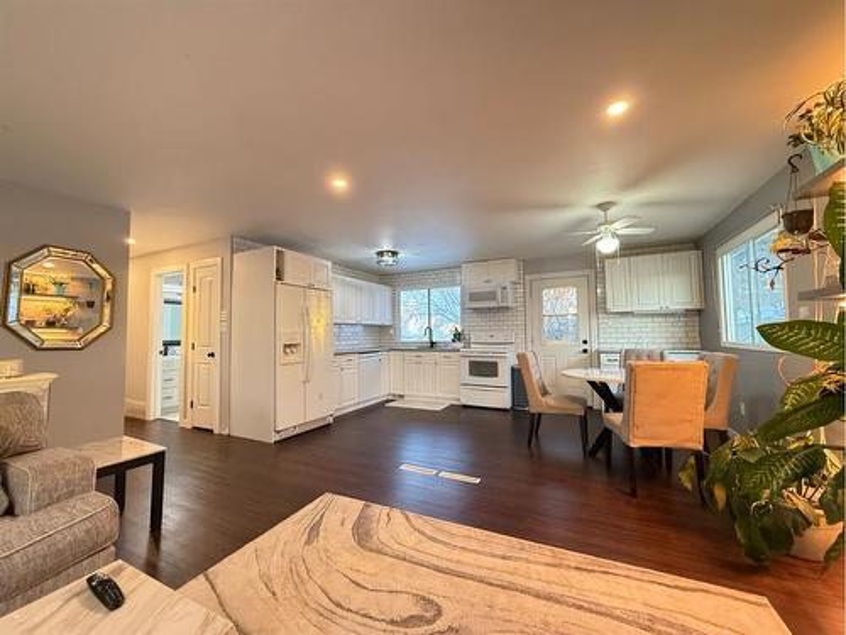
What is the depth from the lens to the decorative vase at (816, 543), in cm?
178.5
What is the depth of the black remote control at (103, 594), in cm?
94.8
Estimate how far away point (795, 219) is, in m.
1.64
